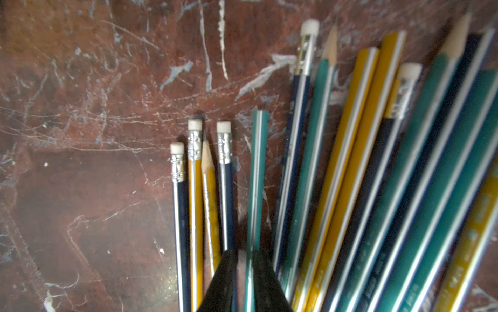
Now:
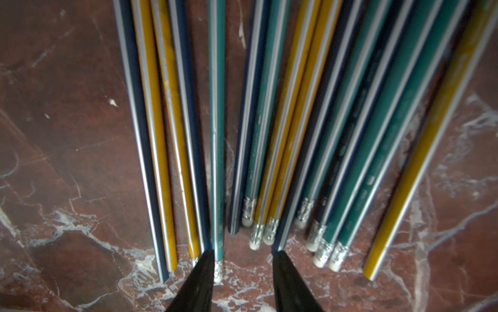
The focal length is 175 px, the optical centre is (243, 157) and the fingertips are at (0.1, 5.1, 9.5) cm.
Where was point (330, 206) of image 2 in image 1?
out of view
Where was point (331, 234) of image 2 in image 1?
out of view
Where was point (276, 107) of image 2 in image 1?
[301, 261]
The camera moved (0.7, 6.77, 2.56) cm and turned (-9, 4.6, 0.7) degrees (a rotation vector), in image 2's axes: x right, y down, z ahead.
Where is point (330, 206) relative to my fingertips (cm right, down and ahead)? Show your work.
Same point in image 1: out of view, so can't triangulate
Estimated depth ≈ 9.3 cm
Right of the camera ≈ 4.6 cm
Down from the camera ≈ 2.4 cm
From the fingertips = (right, down, depth) - fingertips = (4.6, 2.4, 9.3) - (0.1, 5.1, 9.5) = (4.5, -2.7, -0.2) cm
Between the fingers? no
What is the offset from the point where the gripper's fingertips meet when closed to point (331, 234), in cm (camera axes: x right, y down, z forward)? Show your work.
Same point in image 1: out of view, so can't triangulate
Estimated depth ≈ 9.9 cm
Right of the camera ≈ 5.0 cm
Down from the camera ≈ 4.1 cm
From the fingertips = (right, down, depth) - fingertips = (5.0, 4.1, 9.9) - (0.1, 5.1, 9.5) = (4.9, -1.0, 0.4) cm
Between the fingers? maybe
